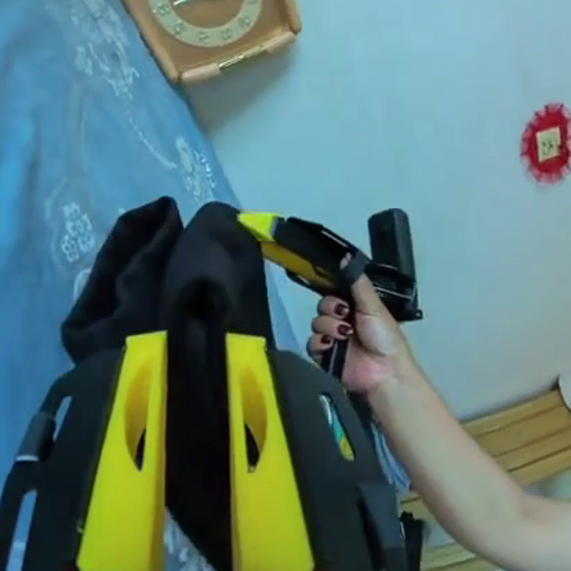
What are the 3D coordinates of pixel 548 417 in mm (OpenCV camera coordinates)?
(2001, 860, 2489)

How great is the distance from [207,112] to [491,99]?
1216mm

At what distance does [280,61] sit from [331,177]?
52.7 centimetres

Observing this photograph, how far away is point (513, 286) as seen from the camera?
208.6 centimetres

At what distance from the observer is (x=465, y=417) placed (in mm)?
2675

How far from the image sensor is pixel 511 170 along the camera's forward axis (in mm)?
1722

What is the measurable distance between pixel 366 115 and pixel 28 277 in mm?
1554

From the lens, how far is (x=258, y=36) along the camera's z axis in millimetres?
1246

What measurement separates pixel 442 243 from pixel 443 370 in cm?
92.4

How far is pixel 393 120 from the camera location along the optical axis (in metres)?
1.576

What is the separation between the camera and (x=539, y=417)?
2521 mm

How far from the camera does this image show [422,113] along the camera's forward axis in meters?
1.566

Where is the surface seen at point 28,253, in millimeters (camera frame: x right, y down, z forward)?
(-219, -36, 289)

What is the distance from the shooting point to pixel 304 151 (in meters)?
1.615

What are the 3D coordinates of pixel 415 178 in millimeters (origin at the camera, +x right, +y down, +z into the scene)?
(594, -485, 1726)

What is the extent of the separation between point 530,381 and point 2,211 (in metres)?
3.174

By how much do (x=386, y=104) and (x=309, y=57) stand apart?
362mm

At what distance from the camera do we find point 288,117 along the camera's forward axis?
1532 mm
